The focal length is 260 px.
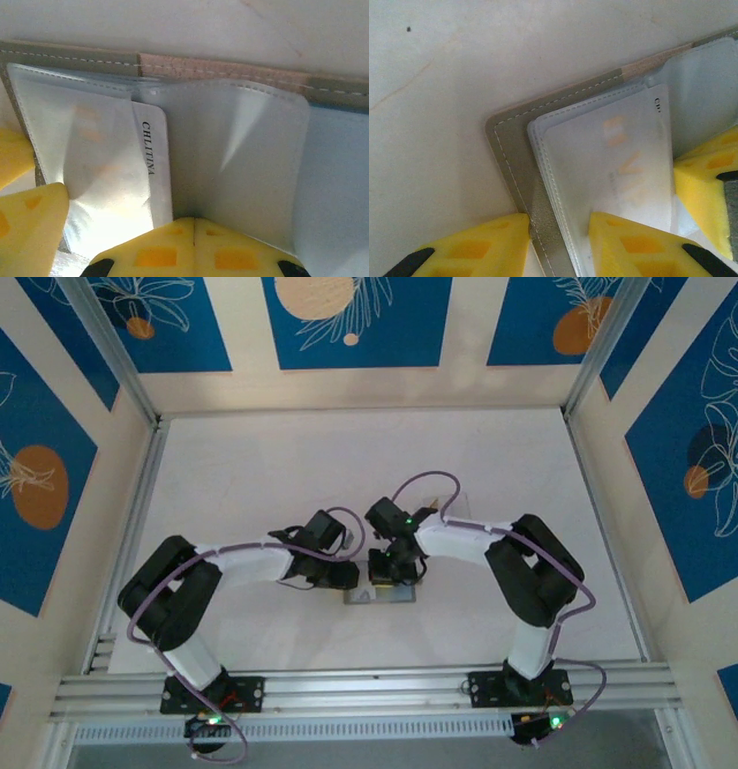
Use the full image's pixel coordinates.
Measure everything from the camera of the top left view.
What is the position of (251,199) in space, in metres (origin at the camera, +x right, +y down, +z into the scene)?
(0.021, 0.019, 0.079)

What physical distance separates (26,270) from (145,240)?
36 millimetres

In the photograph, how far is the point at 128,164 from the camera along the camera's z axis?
86mm

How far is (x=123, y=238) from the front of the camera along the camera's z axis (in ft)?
0.350

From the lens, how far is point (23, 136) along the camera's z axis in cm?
11.2

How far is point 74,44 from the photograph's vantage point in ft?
0.270

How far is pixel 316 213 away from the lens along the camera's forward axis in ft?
0.246

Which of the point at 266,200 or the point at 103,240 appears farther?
the point at 103,240

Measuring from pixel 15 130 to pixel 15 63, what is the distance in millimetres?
33

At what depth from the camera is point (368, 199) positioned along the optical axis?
0.221 feet

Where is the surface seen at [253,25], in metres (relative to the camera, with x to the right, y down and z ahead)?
(0.016, -0.027, 0.061)

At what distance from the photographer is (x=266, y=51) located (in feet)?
0.205

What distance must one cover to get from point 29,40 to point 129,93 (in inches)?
1.74

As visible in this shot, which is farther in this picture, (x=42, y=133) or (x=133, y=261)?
(x=42, y=133)

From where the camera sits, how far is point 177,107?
0.073 metres

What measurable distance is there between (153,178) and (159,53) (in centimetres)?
3.9
